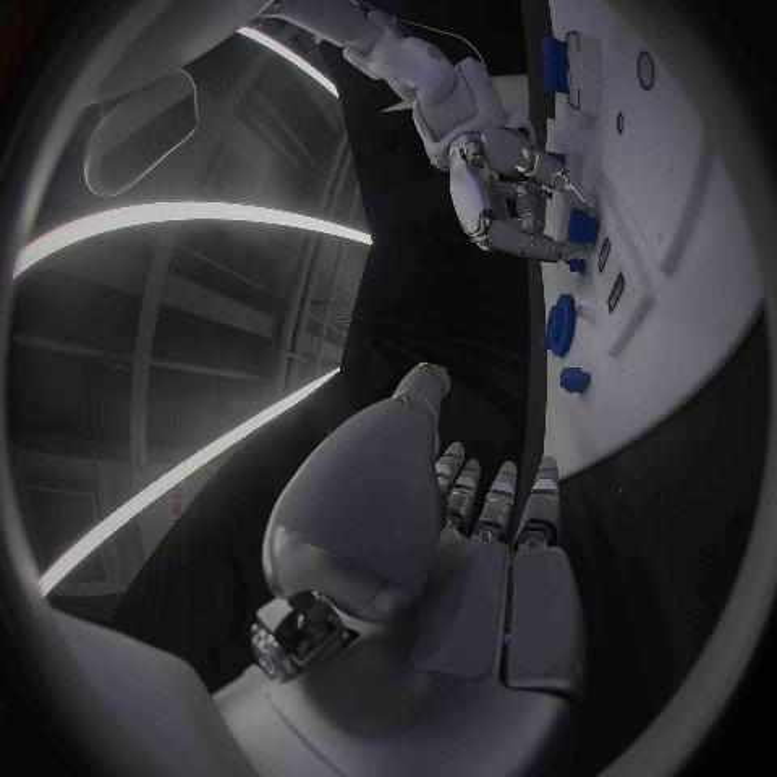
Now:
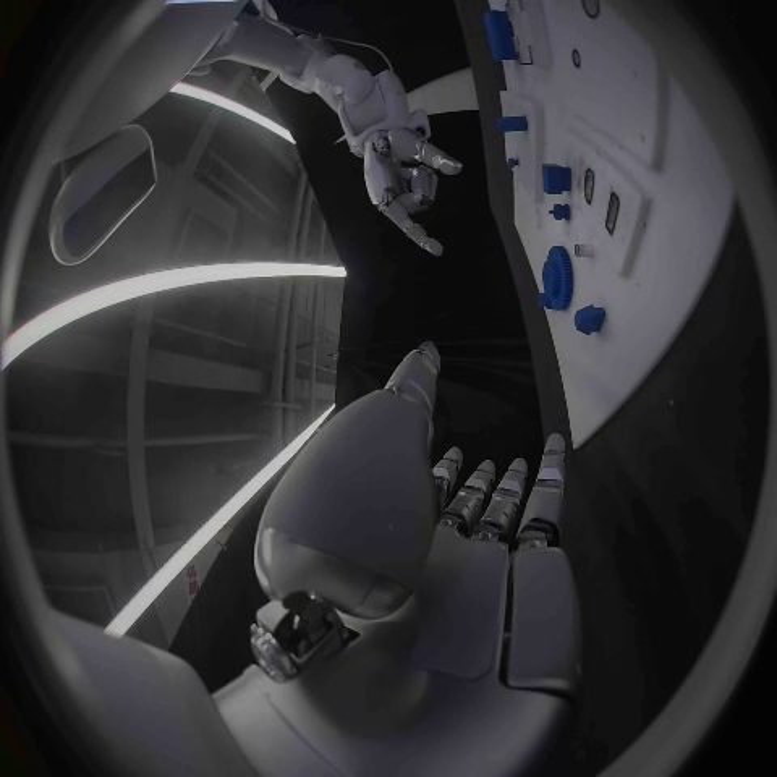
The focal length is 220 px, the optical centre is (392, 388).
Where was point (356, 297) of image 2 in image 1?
[378, 268]
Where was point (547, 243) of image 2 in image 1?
[560, 287]
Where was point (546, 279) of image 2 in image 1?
[550, 322]
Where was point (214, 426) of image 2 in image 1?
[220, 360]
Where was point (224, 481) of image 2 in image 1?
[221, 415]
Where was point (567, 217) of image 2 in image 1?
[581, 272]
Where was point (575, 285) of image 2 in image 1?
[573, 340]
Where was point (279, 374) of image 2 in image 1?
[290, 324]
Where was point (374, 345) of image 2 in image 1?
[387, 321]
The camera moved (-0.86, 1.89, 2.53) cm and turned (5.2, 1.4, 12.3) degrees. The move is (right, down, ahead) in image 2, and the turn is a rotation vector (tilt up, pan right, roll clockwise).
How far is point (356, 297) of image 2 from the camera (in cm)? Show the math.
In image 1: (378, 268)
Lens distortion: too large to triangulate
Estimated depth ≈ 143.6 cm
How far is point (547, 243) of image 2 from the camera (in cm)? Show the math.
In image 1: (560, 287)
Lens distortion: too large to triangulate
Estimated depth ≈ 21.6 cm
